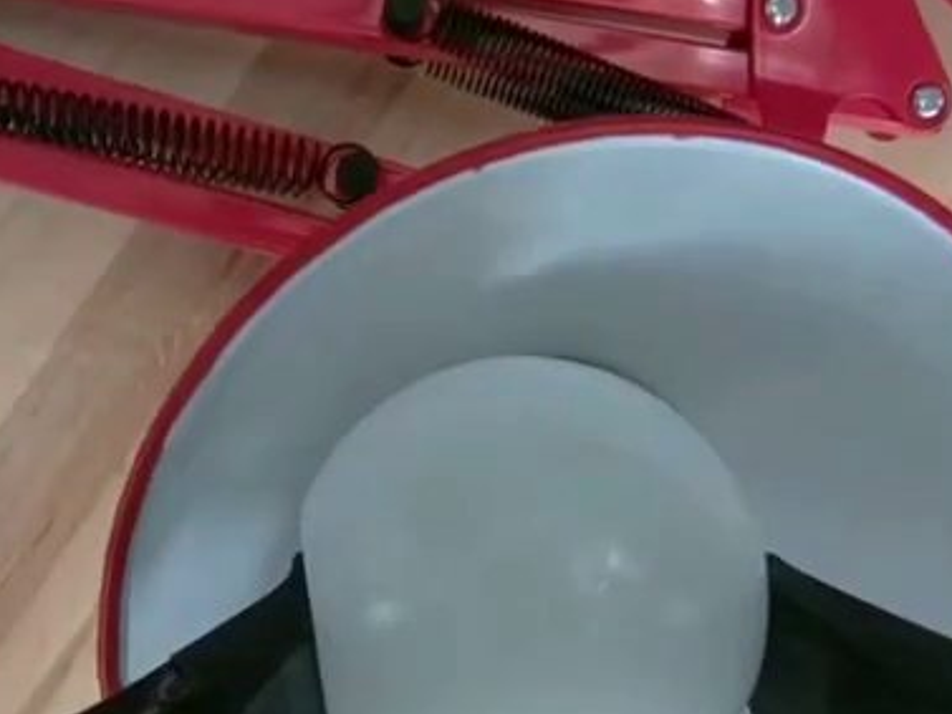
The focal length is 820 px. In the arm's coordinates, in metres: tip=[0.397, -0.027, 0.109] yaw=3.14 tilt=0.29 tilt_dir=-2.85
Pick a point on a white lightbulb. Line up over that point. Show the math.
White lightbulb: at (534, 624)
Going straight down, the gripper lands at: (547, 590)
Offset right in the image ≈ -0.008 m
Offset up in the image ≈ 0.005 m (as if seen from straight overhead; perspective puts the point's pixel below the landing spot)
Image right, in the arm's axes = (cos(yaw), sin(yaw)) = (cos(3.14), sin(3.14)) = (-1.000, 0.002)
Image up, in the arm's axes = (-sin(yaw), cos(yaw)) = (-0.002, -1.000)
Move = offset right · image right + offset up · image up = -0.008 · (-1.000, 0.002) + 0.005 · (-0.002, -1.000) = (0.008, -0.005) m
Target = tip + move = (0.397, -0.027) + (0.008, -0.005) = (0.405, -0.032) m
Length of the move = √(0.008² + (-0.005)²) = 0.009 m
Lined up already (within 0.02 m)? 0.009 < 0.02, so yes
